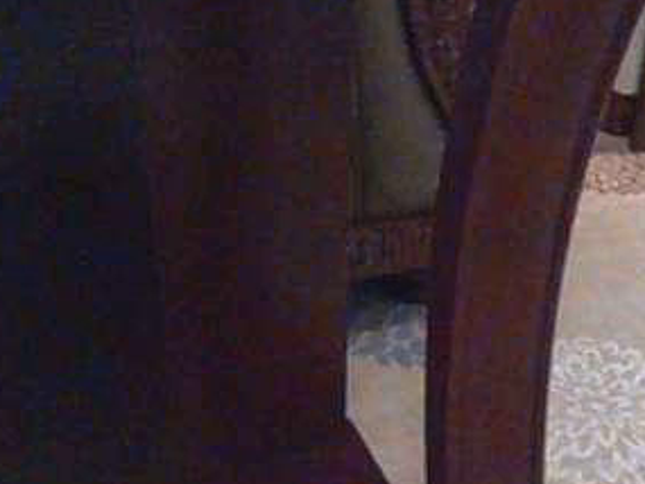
Prompt: Please report the distance between the lens and point (480, 261).
Response: approx. 17.5 inches

Prompt: Tell me the distance from the camera to point (306, 412).
Response: approx. 34.4 inches

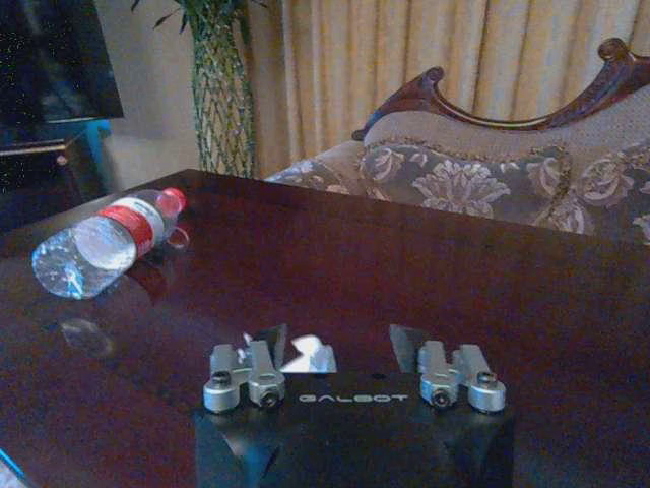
Prompt: Please report the distance between the lens and point (187, 121).
Response: approx. 109.3 inches

Prompt: Tell me the distance from the camera to point (497, 211).
Response: approx. 51.4 inches

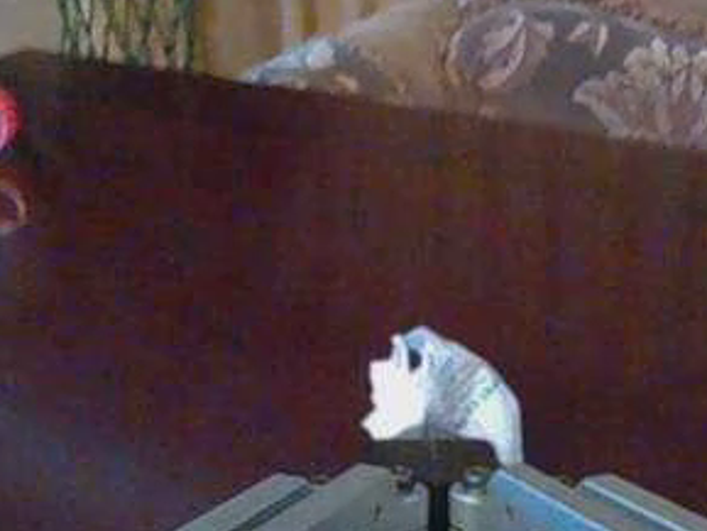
Prompt: Please report the distance between the lens and point (568, 307).
Response: approx. 14.4 inches

Prompt: Tell me the distance from the camera to point (96, 40).
Response: approx. 85.7 inches

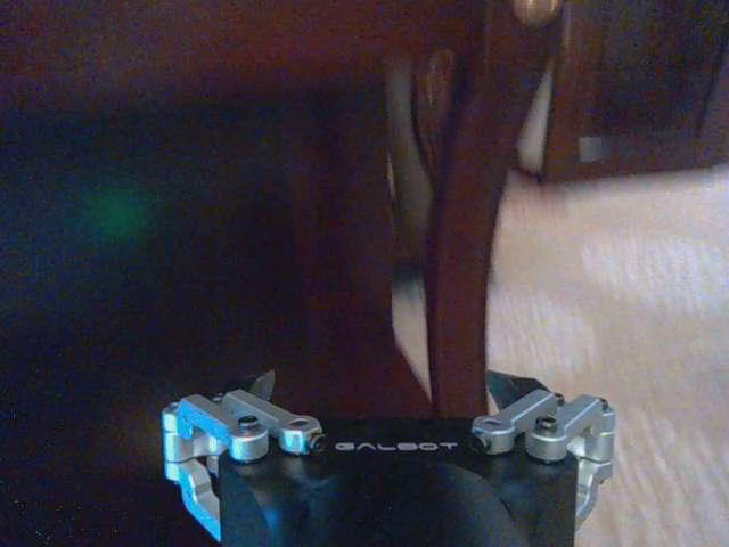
Prompt: Please report the distance between the lens and point (603, 386).
Response: approx. 33.2 inches

